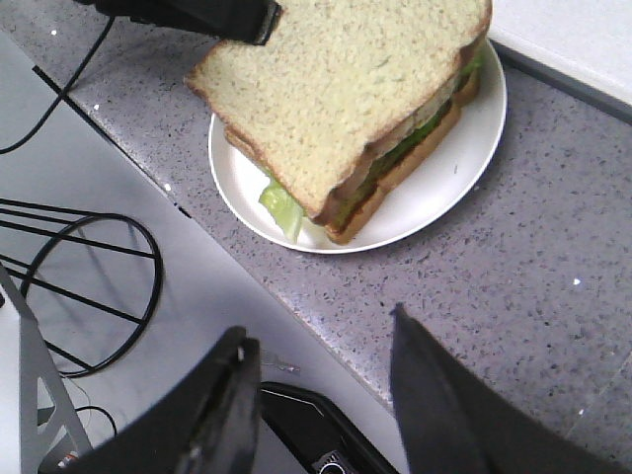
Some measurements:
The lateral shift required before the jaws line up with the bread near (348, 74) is 0.013 metres to the right.
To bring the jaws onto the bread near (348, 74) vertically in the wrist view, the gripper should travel 0.056 metres up.
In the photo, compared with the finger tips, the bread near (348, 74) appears higher.
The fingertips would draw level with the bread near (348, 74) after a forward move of 0.153 metres.
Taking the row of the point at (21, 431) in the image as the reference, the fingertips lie above it.
